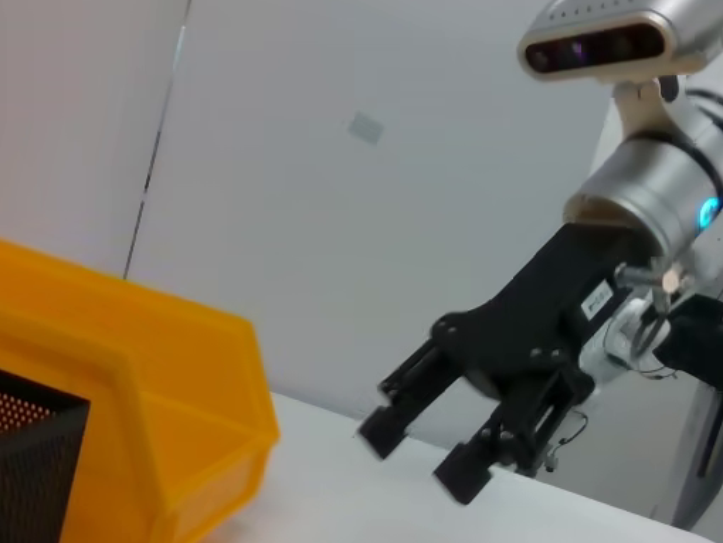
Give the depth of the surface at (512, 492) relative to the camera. roughly 71.0 cm
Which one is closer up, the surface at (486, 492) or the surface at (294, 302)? the surface at (486, 492)
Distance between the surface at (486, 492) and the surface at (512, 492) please roughly 2.9 cm
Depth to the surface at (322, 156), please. roughly 80.4 cm
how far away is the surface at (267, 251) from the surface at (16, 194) roughly 24.1 cm
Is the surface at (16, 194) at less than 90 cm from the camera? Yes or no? yes
